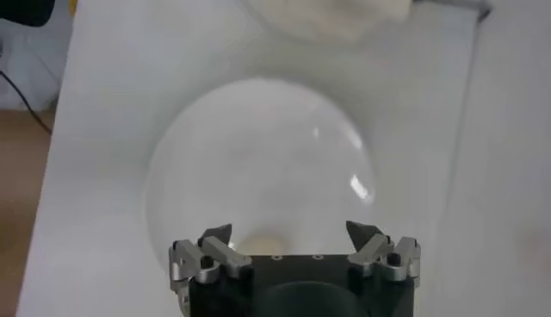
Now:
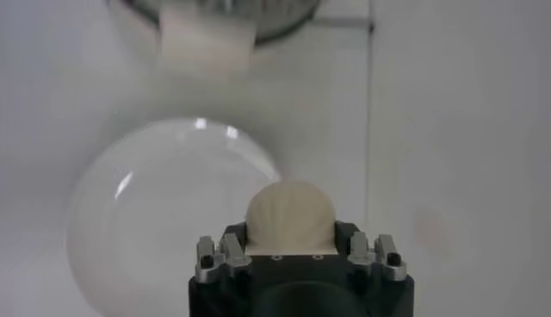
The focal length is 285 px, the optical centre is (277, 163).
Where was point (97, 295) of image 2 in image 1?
[165, 253]
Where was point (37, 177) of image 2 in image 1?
[123, 117]
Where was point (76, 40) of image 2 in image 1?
out of view
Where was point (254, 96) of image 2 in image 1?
[351, 68]
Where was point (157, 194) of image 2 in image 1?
[238, 156]
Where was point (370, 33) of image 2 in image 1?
[479, 21]
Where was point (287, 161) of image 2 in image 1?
[374, 145]
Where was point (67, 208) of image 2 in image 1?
[147, 155]
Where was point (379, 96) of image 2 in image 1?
[479, 91]
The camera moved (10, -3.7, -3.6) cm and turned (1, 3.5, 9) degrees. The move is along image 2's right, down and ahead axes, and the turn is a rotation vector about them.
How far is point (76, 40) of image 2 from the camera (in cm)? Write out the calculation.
In image 1: out of view, so can't triangulate
Depth ~ 38.6 cm
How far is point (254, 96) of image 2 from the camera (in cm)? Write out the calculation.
In image 1: (351, 68)
Lens distortion: small
Corrected for the turn = (351, 68) rotated by (-1, -3.5, -9) degrees = (317, 66)
Shift in x = 317 - 254 = 63 px
Pixels from centre = 317 - 277 = 40 px
Depth = (focal length * move right - pixels from centre * move ahead) / shift = (285 * 10 - 40 * (-3.6)) / 63 = (2850 - (-144)) / 63 = 2994 / 63 = 47.5 cm
